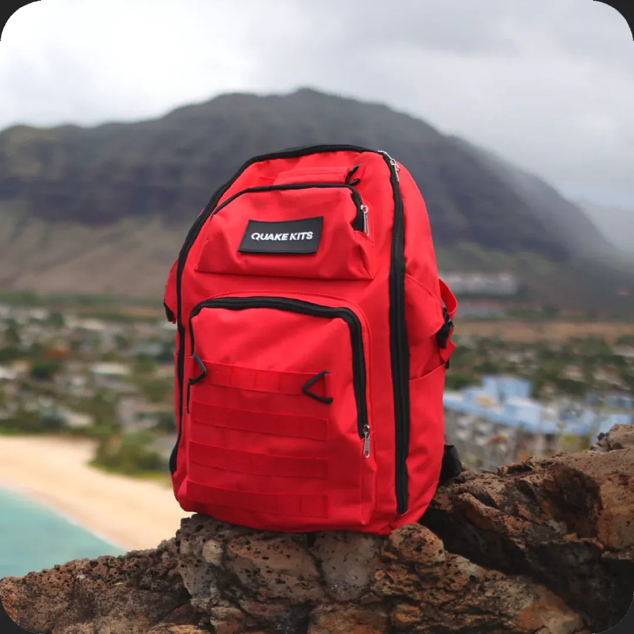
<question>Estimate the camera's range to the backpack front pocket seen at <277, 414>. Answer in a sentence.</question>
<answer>The distance from the camera to the backpack front pocket seen at <277, 414> is 1155 mm.</answer>
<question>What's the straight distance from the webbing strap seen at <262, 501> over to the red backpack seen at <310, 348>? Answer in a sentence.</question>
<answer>The vector from the webbing strap seen at <262, 501> to the red backpack seen at <310, 348> has a length of 191 mm.</answer>
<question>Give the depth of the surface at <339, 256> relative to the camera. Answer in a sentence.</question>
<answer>The distance between the lens and the surface at <339, 256> is 1196 mm.</answer>
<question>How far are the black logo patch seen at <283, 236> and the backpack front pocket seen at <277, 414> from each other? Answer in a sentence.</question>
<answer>The 3D distance between the black logo patch seen at <283, 236> and the backpack front pocket seen at <277, 414> comes to 228 mm.</answer>
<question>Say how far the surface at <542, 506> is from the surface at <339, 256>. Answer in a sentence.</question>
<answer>As the crow flies, the surface at <542, 506> to the surface at <339, 256> is 414 mm.</answer>
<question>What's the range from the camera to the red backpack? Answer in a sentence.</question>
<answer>The estimated depth of the red backpack from the camera is 1156 mm.</answer>
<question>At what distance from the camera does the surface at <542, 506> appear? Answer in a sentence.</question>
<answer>The surface at <542, 506> lies at roughly 1275 mm from the camera.</answer>
